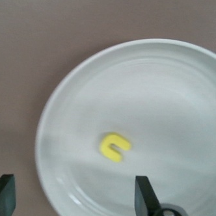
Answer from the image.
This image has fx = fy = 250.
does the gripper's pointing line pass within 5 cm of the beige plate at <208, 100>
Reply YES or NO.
NO.

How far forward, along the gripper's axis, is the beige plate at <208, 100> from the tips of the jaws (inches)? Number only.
2.6

